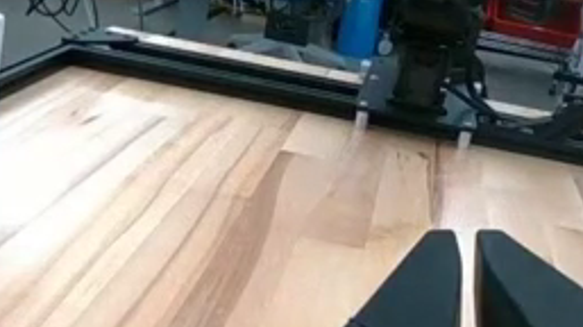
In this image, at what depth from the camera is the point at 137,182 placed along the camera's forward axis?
0.573 m

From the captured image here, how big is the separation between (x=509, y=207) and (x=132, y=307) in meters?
0.335

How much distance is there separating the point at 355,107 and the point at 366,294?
13.61 inches

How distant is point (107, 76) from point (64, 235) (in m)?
0.334

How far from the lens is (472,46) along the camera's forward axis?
29.25 inches

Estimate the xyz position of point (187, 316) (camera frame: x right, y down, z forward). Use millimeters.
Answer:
(-56, 85, 423)

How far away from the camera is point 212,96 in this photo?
2.551ft

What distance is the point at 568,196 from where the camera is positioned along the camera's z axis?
25.75 inches

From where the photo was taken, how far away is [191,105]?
2.448ft

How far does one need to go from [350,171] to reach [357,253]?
14.5 cm

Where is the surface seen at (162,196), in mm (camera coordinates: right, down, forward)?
(-91, 23, 554)

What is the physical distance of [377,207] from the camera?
22.91 inches

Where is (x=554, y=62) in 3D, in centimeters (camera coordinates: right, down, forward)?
(176.5, -67.8, 472.1)

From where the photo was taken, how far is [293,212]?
1.822ft

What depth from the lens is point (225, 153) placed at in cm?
64.6

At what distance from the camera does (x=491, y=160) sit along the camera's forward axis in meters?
0.717

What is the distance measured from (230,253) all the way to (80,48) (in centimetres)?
41.1
